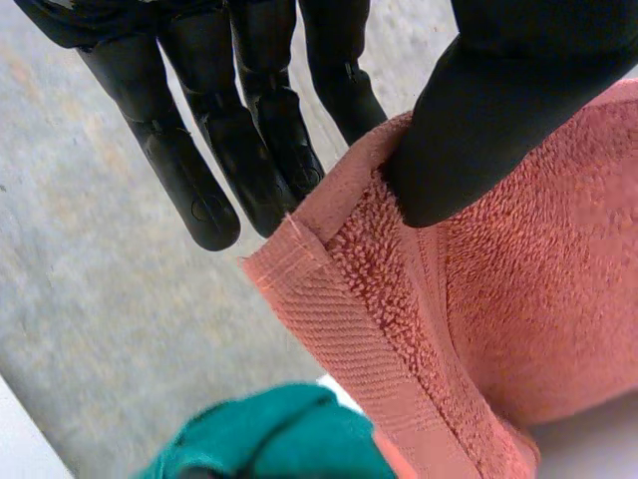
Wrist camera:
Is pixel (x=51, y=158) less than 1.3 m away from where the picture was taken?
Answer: Yes
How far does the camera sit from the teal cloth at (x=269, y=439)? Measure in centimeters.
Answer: I'd estimate 39.8 cm.
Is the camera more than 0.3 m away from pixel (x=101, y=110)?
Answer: Yes
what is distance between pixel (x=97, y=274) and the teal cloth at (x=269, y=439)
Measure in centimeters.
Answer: Close to 33.7 cm.
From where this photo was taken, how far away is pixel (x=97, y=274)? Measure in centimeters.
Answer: It's 54.5 cm away.
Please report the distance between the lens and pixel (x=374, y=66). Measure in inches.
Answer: Depth: 24.9 in.
